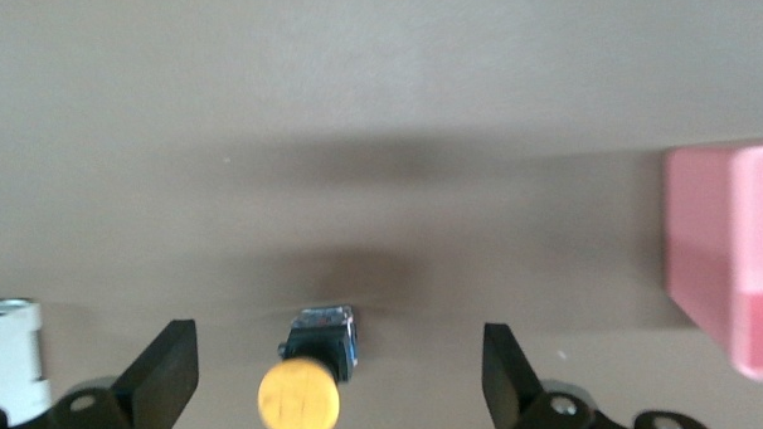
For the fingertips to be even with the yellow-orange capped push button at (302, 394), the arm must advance 5.2 centimeters.
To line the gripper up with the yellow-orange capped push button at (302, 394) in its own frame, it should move 2.3 centimeters to the left and 5.4 centimeters down.
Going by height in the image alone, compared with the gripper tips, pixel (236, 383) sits lower.
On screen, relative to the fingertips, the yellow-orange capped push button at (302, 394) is lower.
